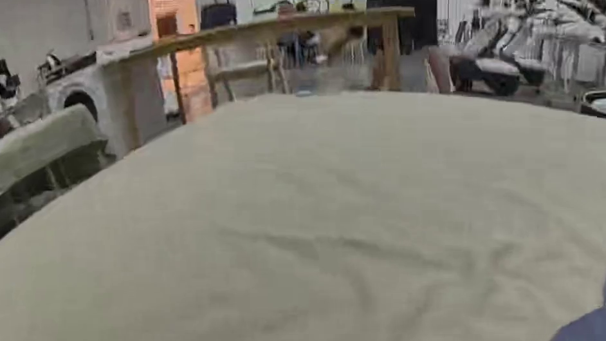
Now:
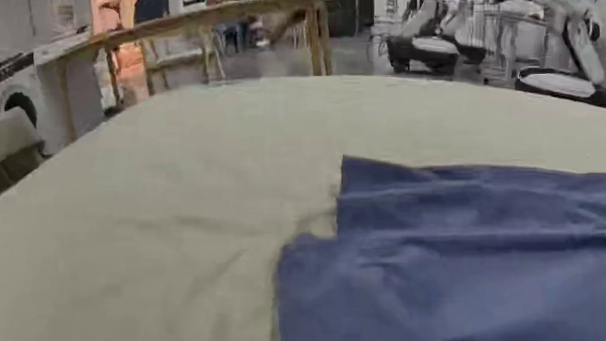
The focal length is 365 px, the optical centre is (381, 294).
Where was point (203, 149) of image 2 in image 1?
[323, 160]
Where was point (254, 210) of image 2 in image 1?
[427, 238]
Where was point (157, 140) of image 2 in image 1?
[258, 145]
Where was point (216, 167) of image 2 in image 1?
[351, 182]
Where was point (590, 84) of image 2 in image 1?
out of view
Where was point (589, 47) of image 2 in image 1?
out of view
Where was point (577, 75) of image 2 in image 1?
out of view
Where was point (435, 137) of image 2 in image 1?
[569, 169]
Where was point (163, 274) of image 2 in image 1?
[341, 311]
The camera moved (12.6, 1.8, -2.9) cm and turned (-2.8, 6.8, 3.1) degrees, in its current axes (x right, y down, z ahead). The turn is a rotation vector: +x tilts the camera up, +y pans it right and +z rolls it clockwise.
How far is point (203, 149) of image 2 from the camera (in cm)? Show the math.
In image 1: (323, 160)
Lens distortion: too large to triangulate
Depth ~ 49.3 cm
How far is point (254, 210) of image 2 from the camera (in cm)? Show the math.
In image 1: (427, 238)
Lens distortion: too large to triangulate
Depth ~ 34.4 cm
